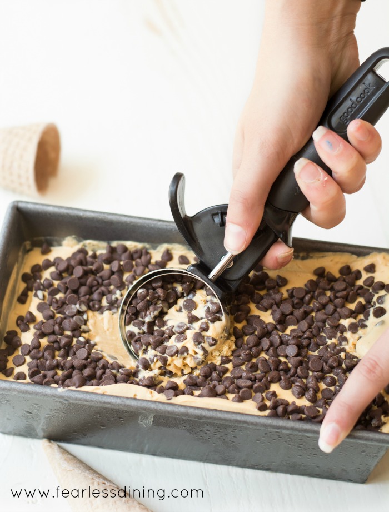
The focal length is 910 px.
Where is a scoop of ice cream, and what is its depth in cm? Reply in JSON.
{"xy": [174, 324], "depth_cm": 49.2}
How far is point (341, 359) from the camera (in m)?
0.481
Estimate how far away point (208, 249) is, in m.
0.486
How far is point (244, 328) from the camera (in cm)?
49.5
